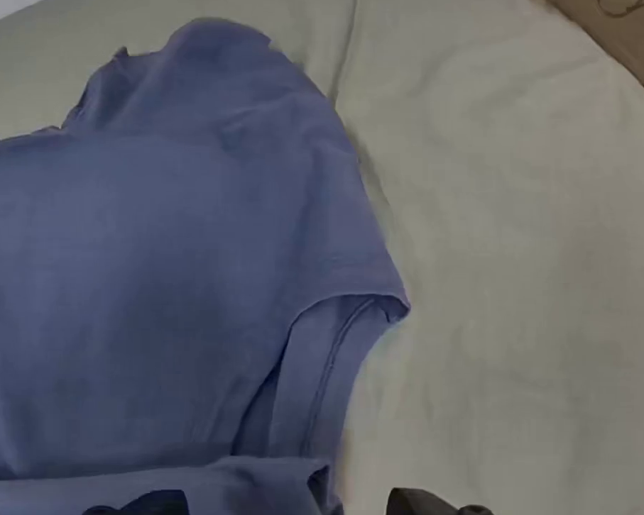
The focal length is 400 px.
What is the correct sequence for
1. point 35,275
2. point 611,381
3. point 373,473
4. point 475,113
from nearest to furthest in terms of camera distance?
point 373,473 < point 611,381 < point 35,275 < point 475,113

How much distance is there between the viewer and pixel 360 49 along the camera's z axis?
34.3 cm

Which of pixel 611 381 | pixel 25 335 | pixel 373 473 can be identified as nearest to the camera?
pixel 373 473

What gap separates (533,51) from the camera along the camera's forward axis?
0.379m

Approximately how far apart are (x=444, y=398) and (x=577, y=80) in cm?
38.1

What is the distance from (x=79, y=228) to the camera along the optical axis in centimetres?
23.3

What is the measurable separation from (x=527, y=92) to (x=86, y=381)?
402 millimetres

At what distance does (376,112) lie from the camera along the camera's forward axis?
282 millimetres

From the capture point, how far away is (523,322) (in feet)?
0.620

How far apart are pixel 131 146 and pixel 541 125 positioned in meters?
0.306

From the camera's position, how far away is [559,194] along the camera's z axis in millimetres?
245

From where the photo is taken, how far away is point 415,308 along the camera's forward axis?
0.626ft

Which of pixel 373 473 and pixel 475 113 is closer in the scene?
pixel 373 473

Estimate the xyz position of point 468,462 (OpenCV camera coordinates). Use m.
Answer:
(0.064, 0.084, 0.149)

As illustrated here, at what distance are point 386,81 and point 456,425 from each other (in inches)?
10.31

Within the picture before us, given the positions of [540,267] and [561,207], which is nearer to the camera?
[540,267]

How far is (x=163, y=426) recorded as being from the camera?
7.01 inches

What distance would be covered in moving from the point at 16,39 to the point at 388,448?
0.753 m

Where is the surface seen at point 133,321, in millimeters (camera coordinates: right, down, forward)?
(-103, 33, 202)

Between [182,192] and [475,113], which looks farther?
[475,113]

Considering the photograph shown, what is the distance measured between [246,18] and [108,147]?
0.806 feet

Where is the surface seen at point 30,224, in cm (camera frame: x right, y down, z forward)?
(-21.2, -3.3, 24.7)

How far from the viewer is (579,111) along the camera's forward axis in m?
0.314
